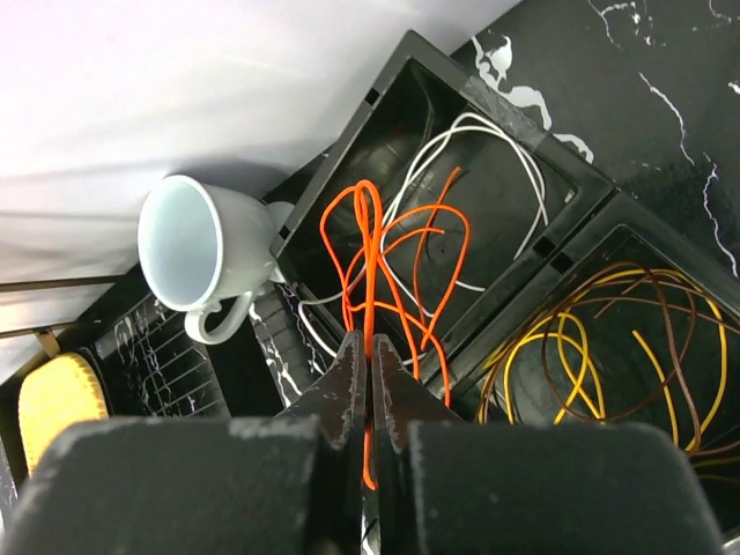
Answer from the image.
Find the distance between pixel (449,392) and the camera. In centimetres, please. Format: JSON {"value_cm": 21.0}
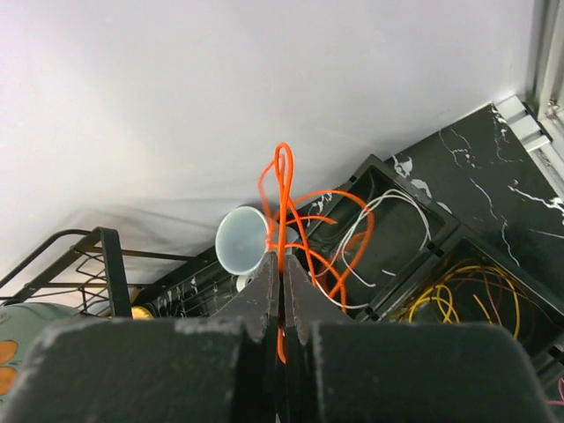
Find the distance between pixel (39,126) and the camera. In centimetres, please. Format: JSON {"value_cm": 24.1}
